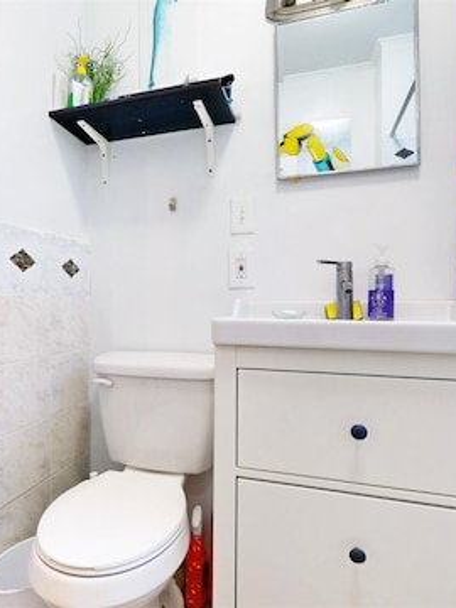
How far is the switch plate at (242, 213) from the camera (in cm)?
133.6
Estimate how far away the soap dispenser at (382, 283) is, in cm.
111.6
